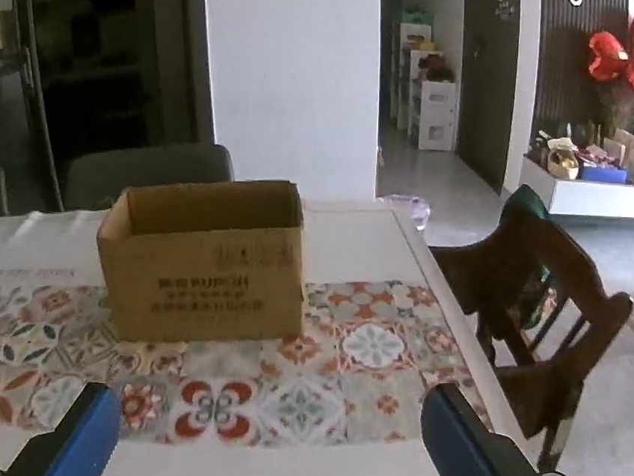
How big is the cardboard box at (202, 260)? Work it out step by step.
Physical size ≈ 22.7 cm
Edge pixels: (100, 263), (301, 259)
Size in the image = sqrt((301 - 100)^2 + (263 - 259)^2) = 201 px
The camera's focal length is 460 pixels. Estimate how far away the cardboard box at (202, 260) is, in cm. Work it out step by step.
Distance = focal length * physical size / size in the image = 460 * 22.7 / 201 = 52.0 cm
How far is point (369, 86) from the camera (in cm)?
152.9
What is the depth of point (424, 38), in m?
3.746
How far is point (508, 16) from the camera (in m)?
2.432
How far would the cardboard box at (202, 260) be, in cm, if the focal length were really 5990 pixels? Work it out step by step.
Distance = focal length * physical size / size in the image = 5990 * 22.7 / 201 = 676.5 cm
